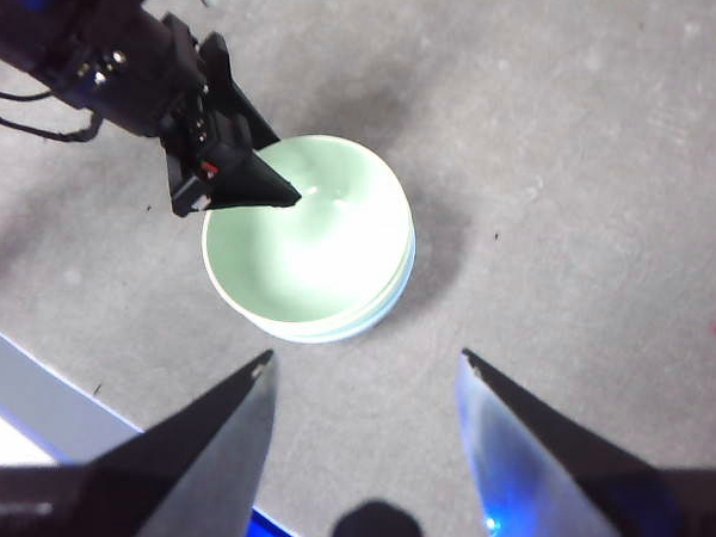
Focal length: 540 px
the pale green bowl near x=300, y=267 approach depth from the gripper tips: 10 inches
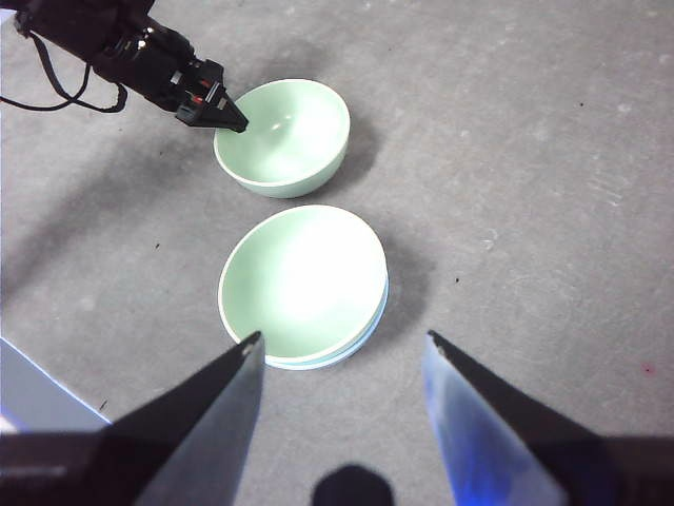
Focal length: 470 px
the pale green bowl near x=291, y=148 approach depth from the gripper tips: 16 inches
